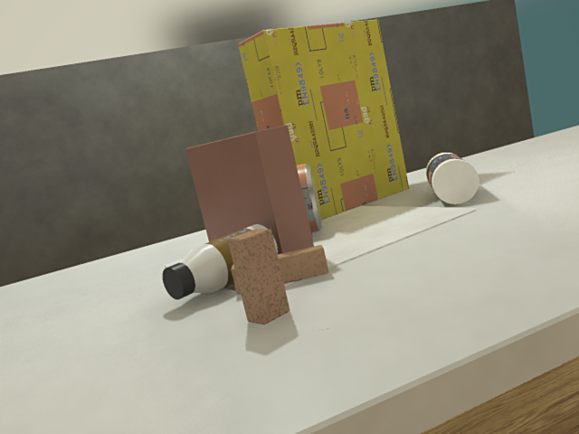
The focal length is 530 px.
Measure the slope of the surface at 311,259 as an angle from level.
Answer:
90°
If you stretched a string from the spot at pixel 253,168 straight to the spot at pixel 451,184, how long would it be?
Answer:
0.248 m
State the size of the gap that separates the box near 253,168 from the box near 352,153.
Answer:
0.076 m
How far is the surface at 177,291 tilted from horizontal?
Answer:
89°
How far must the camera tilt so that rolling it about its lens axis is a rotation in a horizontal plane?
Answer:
81°
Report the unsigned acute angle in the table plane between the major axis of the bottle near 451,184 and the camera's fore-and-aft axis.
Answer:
12°
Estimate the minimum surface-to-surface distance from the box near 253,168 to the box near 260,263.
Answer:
0.130 m
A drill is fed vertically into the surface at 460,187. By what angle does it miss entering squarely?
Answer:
90°
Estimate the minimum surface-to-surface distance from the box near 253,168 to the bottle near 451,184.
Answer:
0.178 m
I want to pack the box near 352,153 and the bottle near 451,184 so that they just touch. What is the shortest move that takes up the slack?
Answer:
0.049 m
